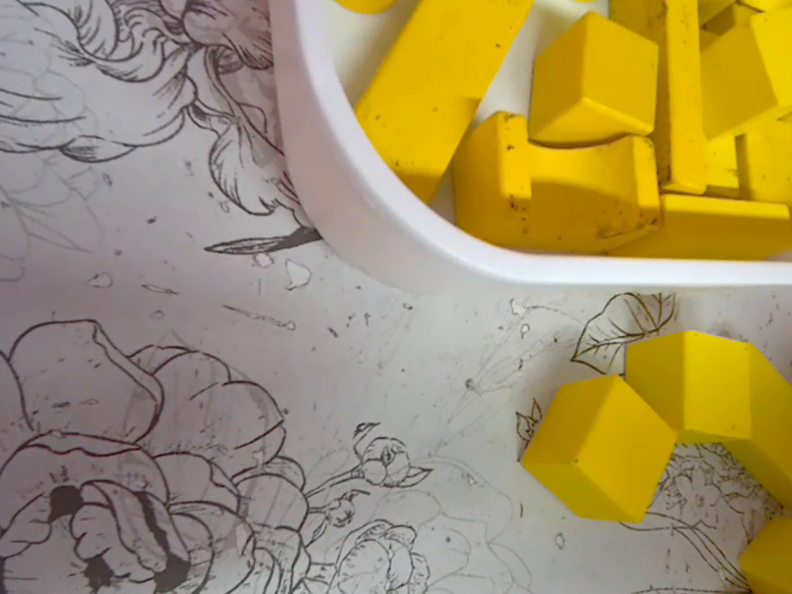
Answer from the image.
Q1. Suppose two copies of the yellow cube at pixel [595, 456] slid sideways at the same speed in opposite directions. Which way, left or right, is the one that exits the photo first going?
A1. Right

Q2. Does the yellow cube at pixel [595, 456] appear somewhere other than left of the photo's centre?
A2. Yes

